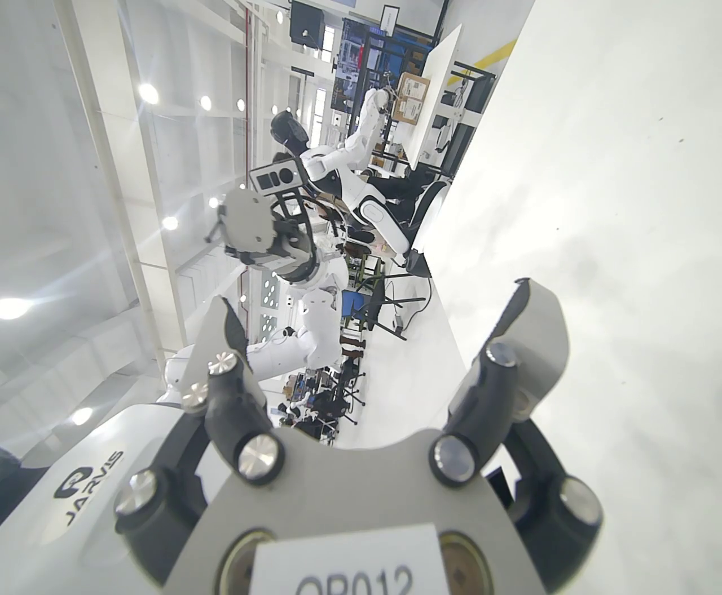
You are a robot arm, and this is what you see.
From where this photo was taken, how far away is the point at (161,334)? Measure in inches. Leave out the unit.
161.5

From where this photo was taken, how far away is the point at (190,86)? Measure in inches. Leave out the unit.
145.7

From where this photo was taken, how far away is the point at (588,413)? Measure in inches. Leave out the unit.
7.0

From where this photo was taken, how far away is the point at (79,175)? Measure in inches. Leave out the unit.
113.1

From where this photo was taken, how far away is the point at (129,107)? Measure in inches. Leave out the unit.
111.0

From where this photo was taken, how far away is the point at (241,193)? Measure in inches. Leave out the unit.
8.8

